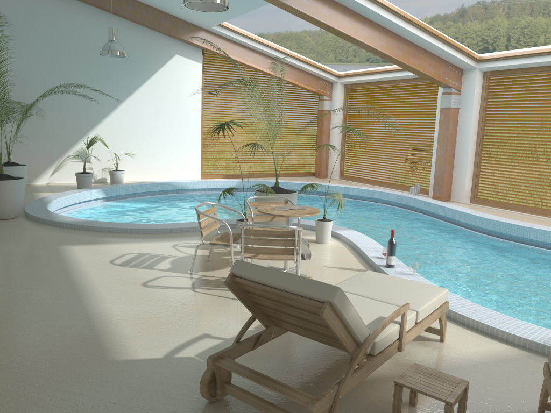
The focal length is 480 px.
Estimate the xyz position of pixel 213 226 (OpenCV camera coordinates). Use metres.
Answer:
(-0.71, 0.23, 5.49)

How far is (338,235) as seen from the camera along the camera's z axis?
7.14 m

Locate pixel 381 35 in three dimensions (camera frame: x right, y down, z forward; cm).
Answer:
(215, -345, 963)

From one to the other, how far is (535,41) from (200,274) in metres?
16.1

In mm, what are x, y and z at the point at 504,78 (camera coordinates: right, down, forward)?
(5078, -2840, 10558)

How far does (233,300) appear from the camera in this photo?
448cm

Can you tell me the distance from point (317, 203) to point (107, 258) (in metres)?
7.15

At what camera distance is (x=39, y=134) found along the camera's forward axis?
1158 cm

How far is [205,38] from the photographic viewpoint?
42.3 ft

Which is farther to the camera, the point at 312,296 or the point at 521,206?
the point at 521,206

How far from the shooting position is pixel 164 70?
12.8 m

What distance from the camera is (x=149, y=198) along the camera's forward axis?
11.8 m

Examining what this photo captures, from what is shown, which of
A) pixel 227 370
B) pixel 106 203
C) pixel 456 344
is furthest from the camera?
pixel 106 203

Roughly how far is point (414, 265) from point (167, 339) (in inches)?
110

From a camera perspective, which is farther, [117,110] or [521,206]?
[117,110]

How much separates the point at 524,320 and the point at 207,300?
325 cm

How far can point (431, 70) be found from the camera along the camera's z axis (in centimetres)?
1046

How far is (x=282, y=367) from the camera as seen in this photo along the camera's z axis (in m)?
3.26

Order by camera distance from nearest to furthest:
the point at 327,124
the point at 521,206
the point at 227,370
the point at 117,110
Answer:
the point at 227,370 < the point at 521,206 < the point at 117,110 < the point at 327,124

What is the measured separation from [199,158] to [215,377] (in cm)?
1132

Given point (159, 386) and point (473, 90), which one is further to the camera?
point (473, 90)

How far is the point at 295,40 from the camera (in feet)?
65.9

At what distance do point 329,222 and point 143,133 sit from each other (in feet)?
25.5
